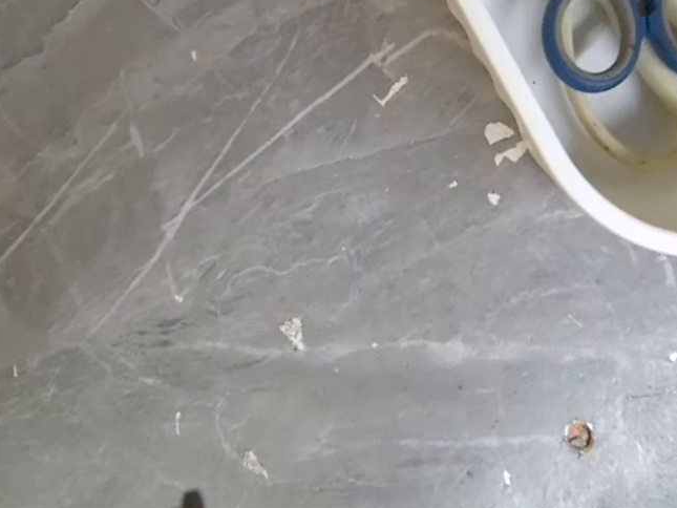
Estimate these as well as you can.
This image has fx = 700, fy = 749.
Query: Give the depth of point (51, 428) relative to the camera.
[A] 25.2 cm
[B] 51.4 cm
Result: [A] 25.2 cm
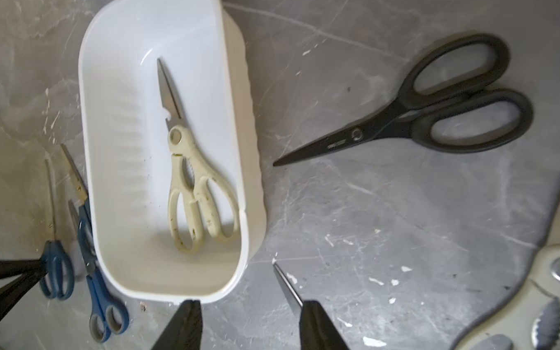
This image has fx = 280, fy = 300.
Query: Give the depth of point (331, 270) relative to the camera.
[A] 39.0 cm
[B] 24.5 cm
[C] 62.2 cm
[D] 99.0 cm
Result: [B] 24.5 cm
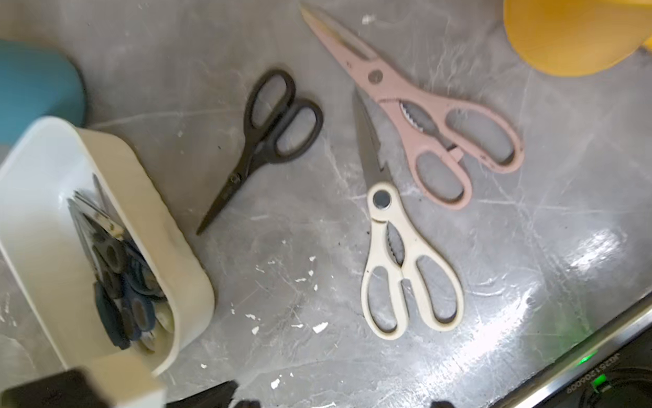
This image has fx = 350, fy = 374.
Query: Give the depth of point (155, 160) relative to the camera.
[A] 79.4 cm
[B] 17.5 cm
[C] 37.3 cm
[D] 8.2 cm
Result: [C] 37.3 cm
